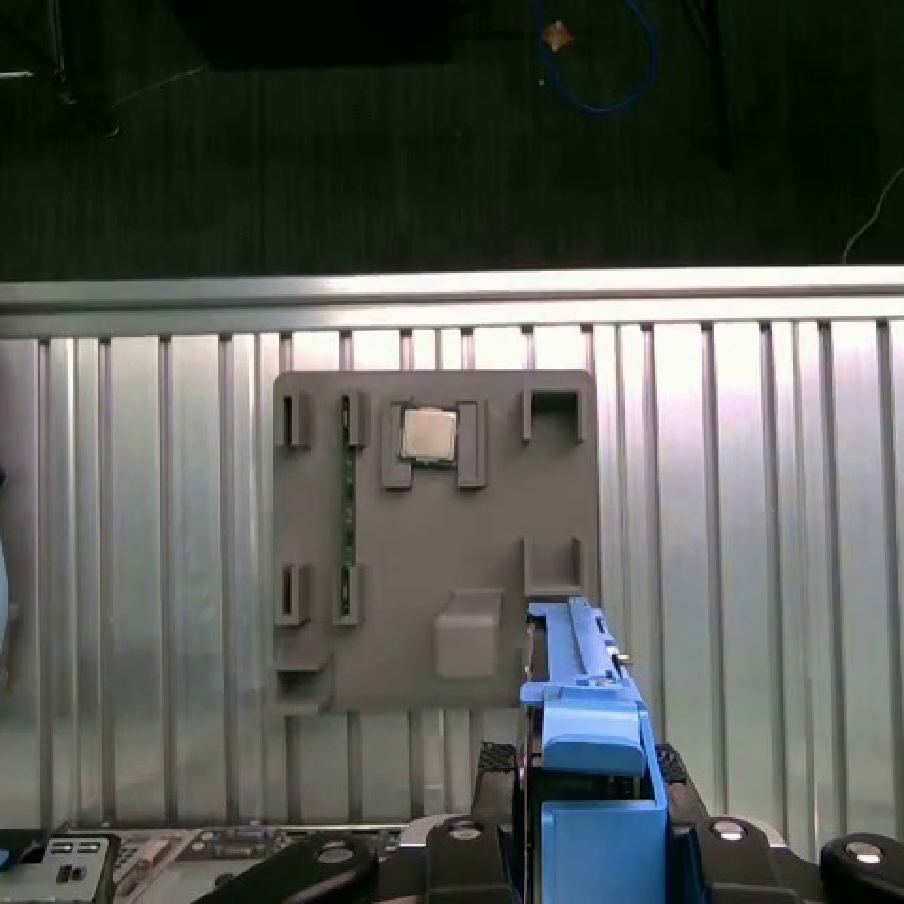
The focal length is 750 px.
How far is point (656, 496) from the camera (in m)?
0.49
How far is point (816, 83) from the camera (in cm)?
134.5
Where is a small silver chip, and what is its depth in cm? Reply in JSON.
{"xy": [430, 428], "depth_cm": 46.6}
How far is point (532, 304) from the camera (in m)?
0.49
